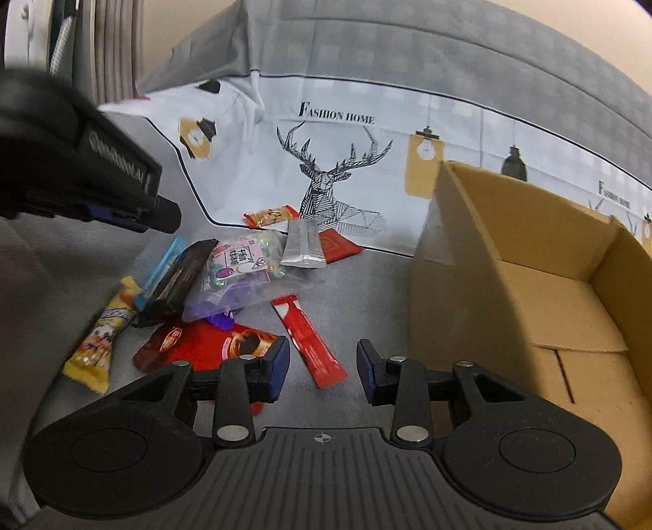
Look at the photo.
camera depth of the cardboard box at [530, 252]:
0.315 meters
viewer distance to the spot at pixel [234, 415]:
0.063 meters
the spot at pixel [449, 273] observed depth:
0.205 meters
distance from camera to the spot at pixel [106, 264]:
0.230 meters
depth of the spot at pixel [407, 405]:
0.067 meters
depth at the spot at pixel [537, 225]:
0.291 meters
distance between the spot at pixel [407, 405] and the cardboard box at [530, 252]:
0.348 meters
